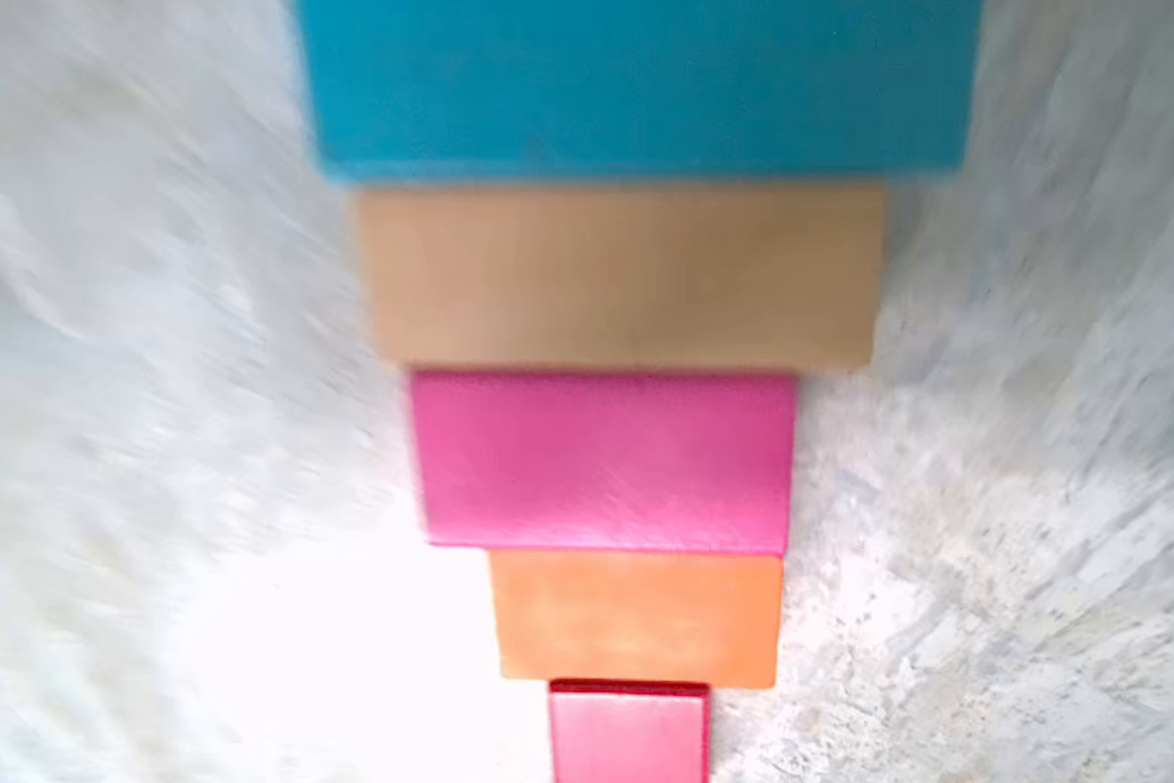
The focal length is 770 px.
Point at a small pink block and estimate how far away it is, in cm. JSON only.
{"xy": [555, 462], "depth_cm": 11.6}
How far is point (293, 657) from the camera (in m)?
0.146
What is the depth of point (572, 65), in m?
0.094
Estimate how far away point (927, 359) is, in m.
0.124
